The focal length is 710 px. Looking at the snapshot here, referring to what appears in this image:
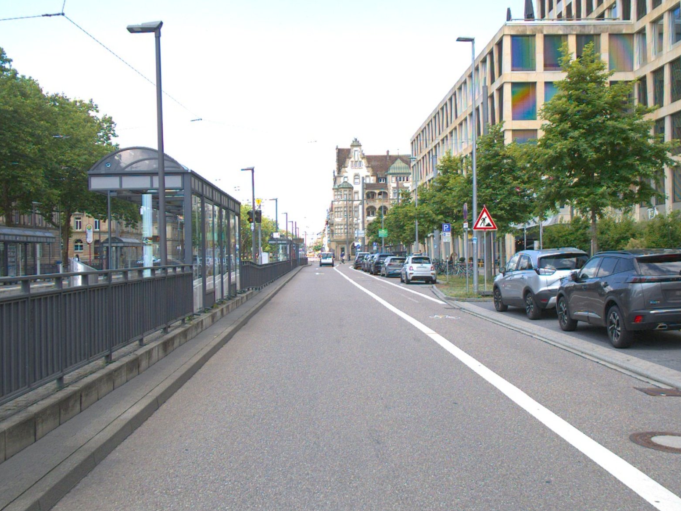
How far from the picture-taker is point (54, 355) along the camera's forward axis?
5.93 m

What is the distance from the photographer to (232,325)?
14146 mm

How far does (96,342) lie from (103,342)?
263mm

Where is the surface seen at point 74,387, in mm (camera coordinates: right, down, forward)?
(-2310, 1094, 6136)

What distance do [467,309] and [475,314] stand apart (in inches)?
69.7

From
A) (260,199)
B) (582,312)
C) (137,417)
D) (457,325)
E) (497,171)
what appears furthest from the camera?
(497,171)

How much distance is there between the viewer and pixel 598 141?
74.4 feet

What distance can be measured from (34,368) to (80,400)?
0.75m

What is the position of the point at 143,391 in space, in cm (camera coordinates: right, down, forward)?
(-202, 133, 726)

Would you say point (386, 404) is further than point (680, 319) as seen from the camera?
No

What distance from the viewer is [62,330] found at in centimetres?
612

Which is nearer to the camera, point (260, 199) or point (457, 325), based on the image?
point (457, 325)

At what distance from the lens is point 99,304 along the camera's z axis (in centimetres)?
718

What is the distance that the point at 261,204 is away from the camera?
3082 cm

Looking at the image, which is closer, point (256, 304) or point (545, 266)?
point (545, 266)

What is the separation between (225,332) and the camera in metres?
12.8

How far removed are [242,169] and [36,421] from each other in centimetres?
2329

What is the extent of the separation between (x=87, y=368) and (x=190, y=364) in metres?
2.09

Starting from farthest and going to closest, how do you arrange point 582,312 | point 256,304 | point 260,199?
point 260,199 > point 256,304 > point 582,312

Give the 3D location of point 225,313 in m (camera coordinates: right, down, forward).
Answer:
(-2.56, 1.23, 15.79)

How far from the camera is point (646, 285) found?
11319 millimetres

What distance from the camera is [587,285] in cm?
1317

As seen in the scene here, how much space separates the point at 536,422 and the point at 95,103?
78.0 meters
